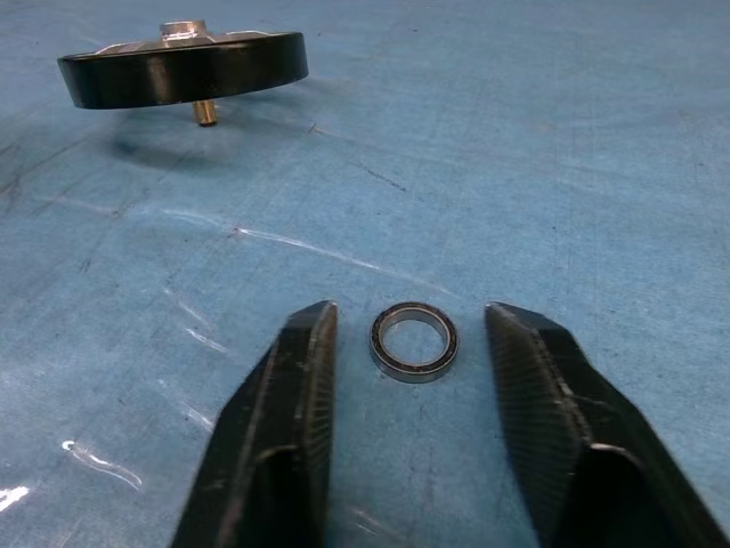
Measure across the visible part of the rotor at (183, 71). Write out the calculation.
Actual size ≈ 7.4 cm
Endpoints: (60, 57), (289, 83)
Apparent size = √((289 - 60)² + (83 - 57)²) = 230 px
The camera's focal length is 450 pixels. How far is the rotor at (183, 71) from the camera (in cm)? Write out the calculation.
Distance = focal length · actual size / apparent size = 450 · 7.4 / 230 = 14.5 cm
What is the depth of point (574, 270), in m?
0.124
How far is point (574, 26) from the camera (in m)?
0.262
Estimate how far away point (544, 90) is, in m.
0.199
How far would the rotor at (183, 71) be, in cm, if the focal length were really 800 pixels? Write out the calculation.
Distance = focal length · actual size / apparent size = 800 · 7.4 / 230 = 25.7 cm
